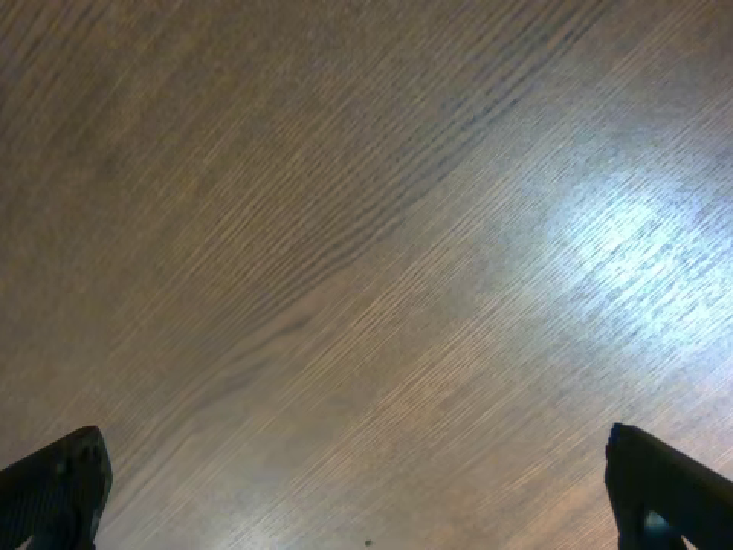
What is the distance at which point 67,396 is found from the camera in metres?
0.283

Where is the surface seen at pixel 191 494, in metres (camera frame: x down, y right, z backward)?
(0.142, -0.113, -0.315)

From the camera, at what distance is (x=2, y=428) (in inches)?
11.28

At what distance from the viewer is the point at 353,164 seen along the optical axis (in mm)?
252

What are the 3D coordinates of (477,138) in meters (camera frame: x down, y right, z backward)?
(-0.069, 0.056, -0.253)

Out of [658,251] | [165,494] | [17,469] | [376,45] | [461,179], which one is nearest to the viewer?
[17,469]

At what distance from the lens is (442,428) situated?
0.314m

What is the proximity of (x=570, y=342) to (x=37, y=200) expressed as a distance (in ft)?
1.000

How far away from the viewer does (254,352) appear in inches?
11.17

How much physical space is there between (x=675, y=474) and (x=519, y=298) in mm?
216

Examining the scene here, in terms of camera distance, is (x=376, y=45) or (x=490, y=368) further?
(x=490, y=368)

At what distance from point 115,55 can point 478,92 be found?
0.571 ft

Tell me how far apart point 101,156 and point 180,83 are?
55mm

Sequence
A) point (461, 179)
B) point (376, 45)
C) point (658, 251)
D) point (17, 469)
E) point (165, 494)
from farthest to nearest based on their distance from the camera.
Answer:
point (165, 494) > point (658, 251) > point (461, 179) > point (376, 45) > point (17, 469)

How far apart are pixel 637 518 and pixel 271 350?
22.5 centimetres

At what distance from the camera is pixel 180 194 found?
24.9 centimetres

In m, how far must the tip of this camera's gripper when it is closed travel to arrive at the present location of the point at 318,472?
0.242

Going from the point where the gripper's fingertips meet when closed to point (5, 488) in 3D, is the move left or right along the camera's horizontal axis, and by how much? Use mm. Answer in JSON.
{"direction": "left", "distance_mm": 49}

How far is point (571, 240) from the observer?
0.277 m

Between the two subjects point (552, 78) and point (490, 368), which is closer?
point (552, 78)

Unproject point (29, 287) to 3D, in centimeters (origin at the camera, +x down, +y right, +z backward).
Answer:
(0.7, -18.2, -25.9)

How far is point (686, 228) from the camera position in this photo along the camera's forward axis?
28.1cm

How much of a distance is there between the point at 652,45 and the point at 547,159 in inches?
2.82

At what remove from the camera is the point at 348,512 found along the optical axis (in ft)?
1.084

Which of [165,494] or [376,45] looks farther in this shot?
[165,494]

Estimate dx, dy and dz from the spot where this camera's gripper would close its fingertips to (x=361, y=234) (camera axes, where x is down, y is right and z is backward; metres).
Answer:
(-0.056, 0.001, -0.170)

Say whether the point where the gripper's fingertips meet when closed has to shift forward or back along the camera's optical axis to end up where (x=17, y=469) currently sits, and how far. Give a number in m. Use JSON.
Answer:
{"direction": "back", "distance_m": 0.021}
